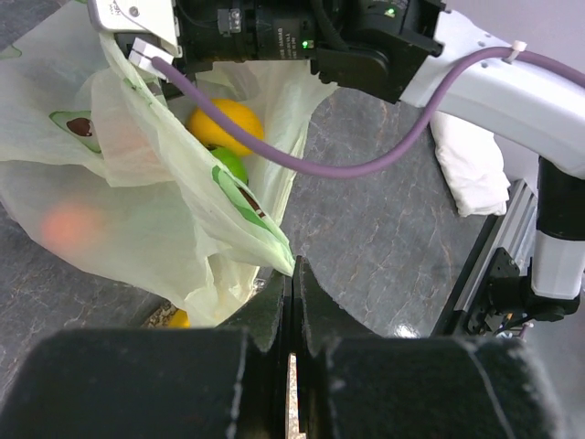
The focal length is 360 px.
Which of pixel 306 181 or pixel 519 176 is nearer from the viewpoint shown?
pixel 306 181

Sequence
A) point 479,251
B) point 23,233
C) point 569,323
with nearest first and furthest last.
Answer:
1. point 23,233
2. point 479,251
3. point 569,323

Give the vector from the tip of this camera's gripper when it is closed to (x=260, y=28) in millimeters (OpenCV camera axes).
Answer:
(-25, -161, 115)

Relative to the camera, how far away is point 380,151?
0.591 meters

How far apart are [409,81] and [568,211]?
22.4 cm

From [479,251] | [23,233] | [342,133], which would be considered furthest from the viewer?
[479,251]

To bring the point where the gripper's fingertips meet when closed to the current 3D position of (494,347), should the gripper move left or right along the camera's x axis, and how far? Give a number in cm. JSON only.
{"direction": "right", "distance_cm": 2.0}

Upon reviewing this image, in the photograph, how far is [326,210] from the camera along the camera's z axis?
1.673ft

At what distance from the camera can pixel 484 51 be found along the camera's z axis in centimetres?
26.0

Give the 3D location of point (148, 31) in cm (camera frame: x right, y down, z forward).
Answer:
(-8.8, -11.2, 21.0)

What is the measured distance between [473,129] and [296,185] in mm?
387

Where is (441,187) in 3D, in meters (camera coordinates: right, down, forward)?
(0.261, -0.061, 0.651)

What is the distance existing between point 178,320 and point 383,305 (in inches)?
11.73

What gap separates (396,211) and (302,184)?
176mm

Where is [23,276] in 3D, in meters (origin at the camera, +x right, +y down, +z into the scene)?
(-0.250, 0.051, 0.323)

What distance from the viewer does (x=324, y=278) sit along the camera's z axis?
483 millimetres

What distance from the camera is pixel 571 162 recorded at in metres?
0.297

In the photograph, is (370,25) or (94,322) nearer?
(370,25)

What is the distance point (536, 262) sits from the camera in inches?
18.61

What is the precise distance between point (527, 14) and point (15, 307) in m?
0.821

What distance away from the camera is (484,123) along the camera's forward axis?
0.297m

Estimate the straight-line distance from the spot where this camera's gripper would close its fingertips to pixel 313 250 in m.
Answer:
0.336

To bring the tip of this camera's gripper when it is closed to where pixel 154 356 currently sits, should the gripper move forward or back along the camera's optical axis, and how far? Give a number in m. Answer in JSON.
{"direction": "back", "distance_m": 0.117}

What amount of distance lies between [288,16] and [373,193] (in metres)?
0.345

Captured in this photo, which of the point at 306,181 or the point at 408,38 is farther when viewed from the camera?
the point at 306,181

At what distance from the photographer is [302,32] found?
26.2 cm

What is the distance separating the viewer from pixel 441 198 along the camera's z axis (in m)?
0.643
